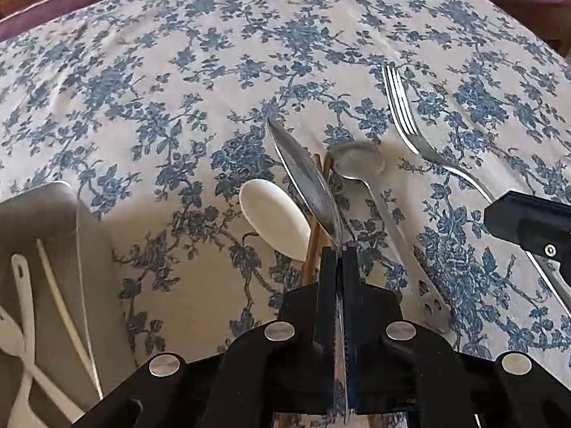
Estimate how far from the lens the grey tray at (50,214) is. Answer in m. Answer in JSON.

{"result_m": 0.203}

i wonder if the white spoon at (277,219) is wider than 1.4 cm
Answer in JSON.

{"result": true}

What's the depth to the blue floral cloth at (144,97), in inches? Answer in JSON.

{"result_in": 12.8}

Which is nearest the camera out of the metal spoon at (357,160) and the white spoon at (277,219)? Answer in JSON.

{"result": "white spoon"}

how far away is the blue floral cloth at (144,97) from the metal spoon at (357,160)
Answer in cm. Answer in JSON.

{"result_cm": 22.0}

